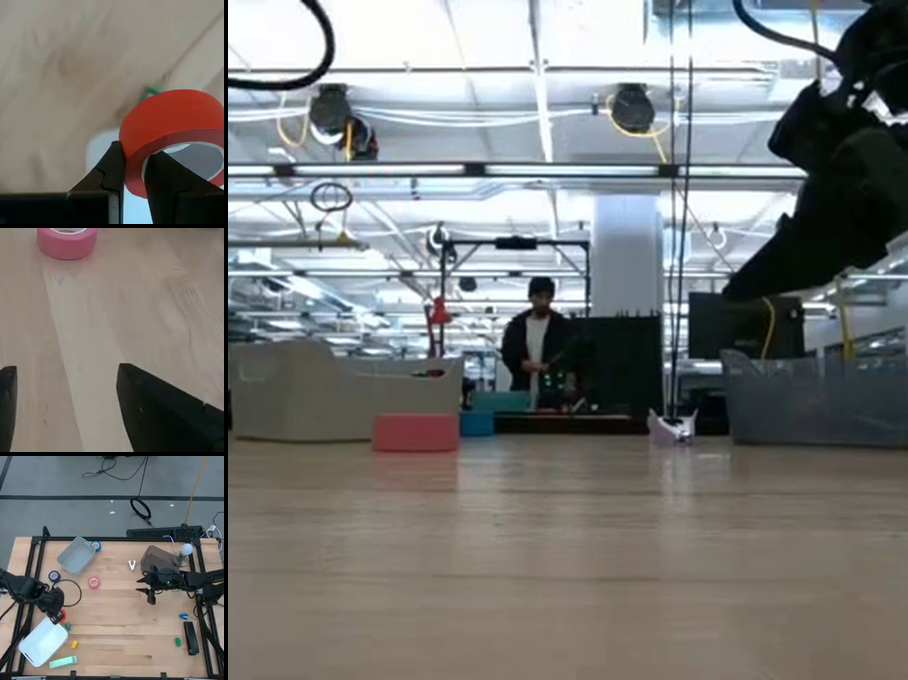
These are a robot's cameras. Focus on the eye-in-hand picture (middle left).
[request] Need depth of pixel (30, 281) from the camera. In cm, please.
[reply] 28.1 centimeters
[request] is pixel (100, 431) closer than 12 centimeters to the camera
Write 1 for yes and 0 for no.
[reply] 0
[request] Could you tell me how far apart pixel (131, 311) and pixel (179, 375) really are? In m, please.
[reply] 0.068 meters
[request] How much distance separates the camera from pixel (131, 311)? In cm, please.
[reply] 28.1 centimeters
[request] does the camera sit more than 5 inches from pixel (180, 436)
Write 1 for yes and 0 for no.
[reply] 0
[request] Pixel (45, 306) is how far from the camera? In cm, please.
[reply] 26.7 centimeters
